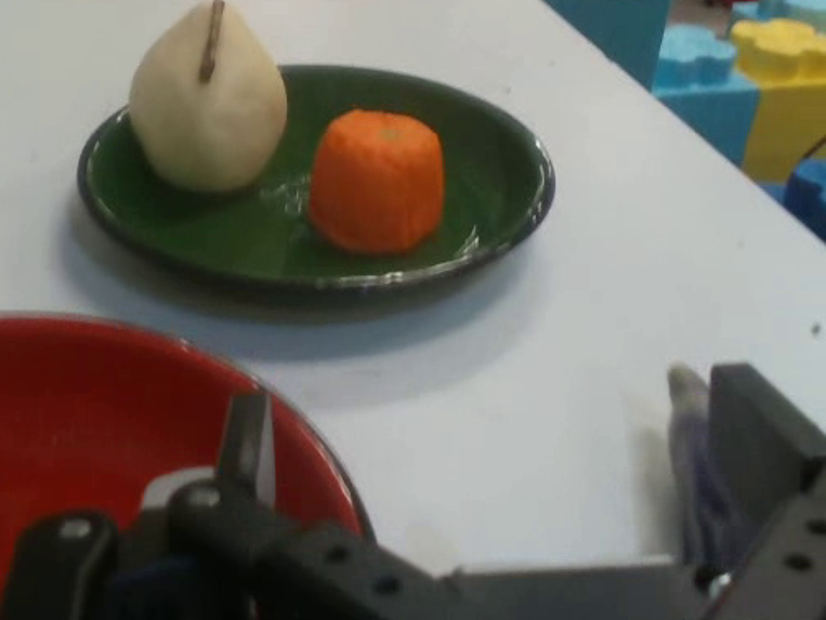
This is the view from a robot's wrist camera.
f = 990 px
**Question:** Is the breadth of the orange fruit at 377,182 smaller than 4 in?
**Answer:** Yes.

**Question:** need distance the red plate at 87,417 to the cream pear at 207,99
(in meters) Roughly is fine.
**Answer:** Roughly 0.17 m.

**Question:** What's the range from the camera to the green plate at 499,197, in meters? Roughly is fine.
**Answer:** That's 0.49 m.

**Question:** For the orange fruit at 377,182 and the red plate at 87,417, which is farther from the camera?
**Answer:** The orange fruit is more distant.

